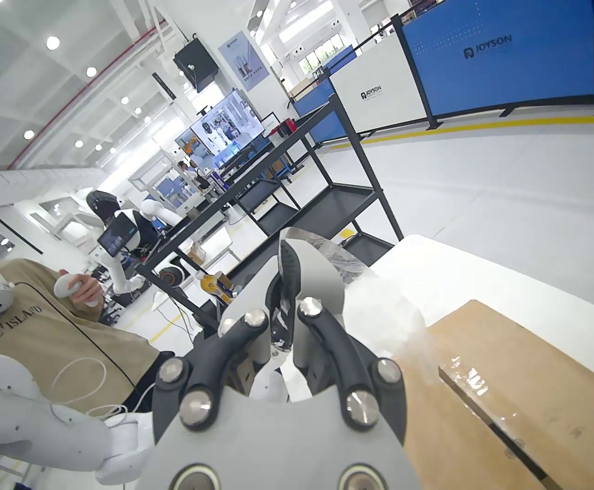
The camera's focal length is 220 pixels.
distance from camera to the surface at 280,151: 67.4 cm
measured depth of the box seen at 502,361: 25.4 cm
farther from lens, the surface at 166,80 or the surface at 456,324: The surface at 166,80
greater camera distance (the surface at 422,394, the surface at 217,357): The surface at 422,394
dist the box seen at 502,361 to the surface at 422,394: 10.4 cm
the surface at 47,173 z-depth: 384.3 cm
